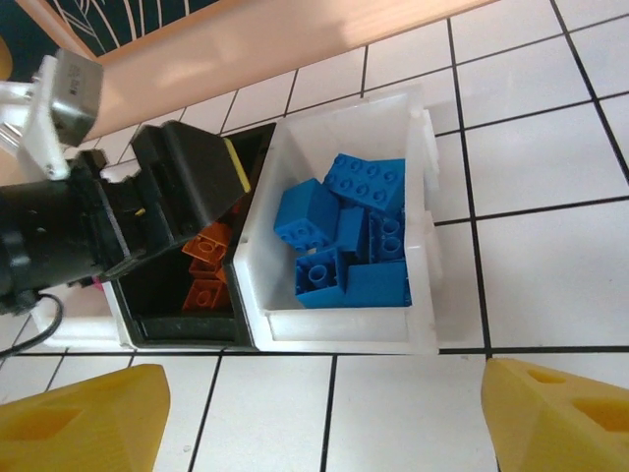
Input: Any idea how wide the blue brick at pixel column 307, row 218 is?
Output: 43 mm
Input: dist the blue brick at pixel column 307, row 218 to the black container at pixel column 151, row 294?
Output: 139 mm
